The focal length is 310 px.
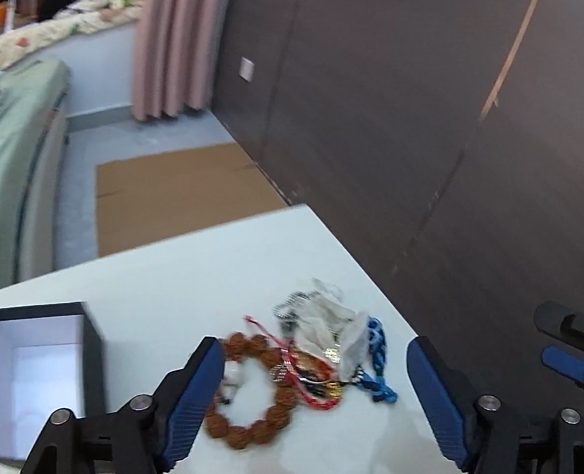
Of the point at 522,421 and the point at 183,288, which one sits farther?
the point at 183,288

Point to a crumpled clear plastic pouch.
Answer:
[328,325]

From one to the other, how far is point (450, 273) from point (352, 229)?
0.324m

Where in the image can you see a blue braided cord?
(377, 364)

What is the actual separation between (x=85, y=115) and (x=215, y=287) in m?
1.579

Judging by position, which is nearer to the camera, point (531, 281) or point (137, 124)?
point (531, 281)

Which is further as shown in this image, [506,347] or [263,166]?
[263,166]

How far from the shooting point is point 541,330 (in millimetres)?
123

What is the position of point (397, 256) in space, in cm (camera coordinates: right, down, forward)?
(26.1, 4.6, 72.6)

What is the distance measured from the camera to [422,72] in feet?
1.786

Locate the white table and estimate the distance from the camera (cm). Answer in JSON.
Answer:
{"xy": [232, 262], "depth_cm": 31.0}

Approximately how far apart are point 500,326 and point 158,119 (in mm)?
1731

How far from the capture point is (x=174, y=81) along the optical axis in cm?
129.4

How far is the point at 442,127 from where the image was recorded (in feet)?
1.782

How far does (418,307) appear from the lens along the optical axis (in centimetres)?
69.5

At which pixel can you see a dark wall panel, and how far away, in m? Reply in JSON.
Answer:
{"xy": [460, 87], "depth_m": 0.481}

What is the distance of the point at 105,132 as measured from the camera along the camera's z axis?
1.311 m

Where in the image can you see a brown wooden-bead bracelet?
(256, 390)

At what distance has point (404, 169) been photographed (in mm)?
653

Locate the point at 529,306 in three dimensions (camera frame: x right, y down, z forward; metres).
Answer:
(0.448, 0.126, 0.443)

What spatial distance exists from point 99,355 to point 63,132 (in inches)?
54.34

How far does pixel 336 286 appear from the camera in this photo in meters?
0.310
